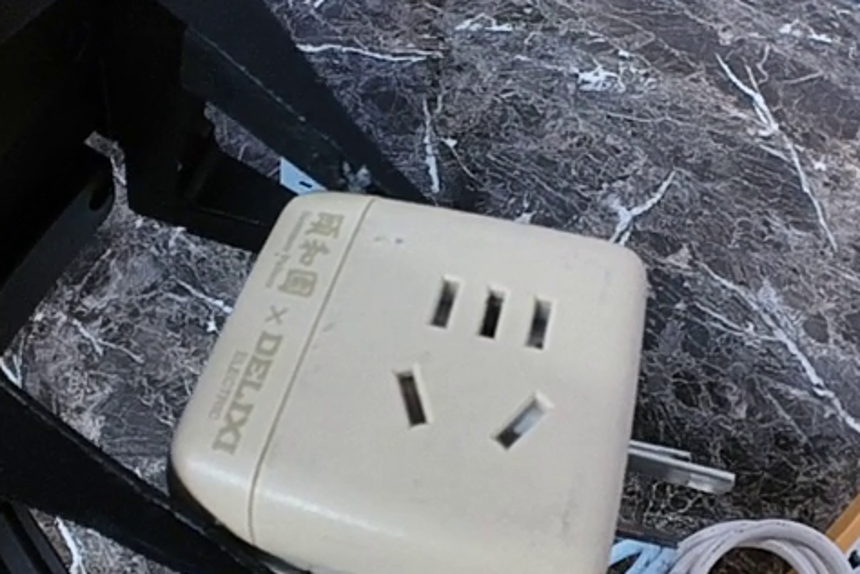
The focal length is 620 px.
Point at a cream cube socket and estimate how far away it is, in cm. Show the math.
Pixel: (407, 422)
Opposite edges: (211, 358), (625, 450)
Apparent span = √((625 - 211)² + (450 - 358)²) = 424 px
Real span ≈ 5.4 cm
Depth = focal length × real span / apparent span = 620 × 5.4 / 424 = 7.9 cm
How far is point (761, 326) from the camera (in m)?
0.292
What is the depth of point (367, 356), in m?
0.078
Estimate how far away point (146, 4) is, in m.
0.079
